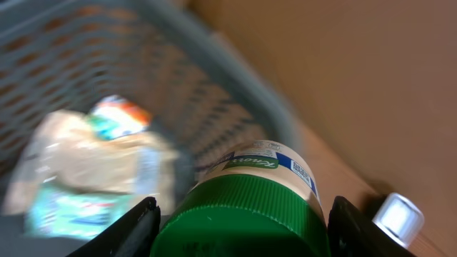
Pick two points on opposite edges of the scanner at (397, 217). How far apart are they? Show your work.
Actual size ≈ 11.5 cm
Edges: (381, 206), (418, 232)
Apparent size = √((418 − 381)² + (232 − 206)²) = 45 px
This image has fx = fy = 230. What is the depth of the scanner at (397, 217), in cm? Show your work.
Depth = focal length × actual size ÷ apparent size = 230 × 11.5 ÷ 45 = 58.8 cm
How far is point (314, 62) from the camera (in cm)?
51.5
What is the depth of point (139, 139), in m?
0.406
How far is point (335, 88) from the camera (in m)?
0.527
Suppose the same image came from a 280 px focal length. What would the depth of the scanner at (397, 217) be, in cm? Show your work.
Depth = focal length × actual size ÷ apparent size = 280 × 11.5 ÷ 45 = 71.6 cm
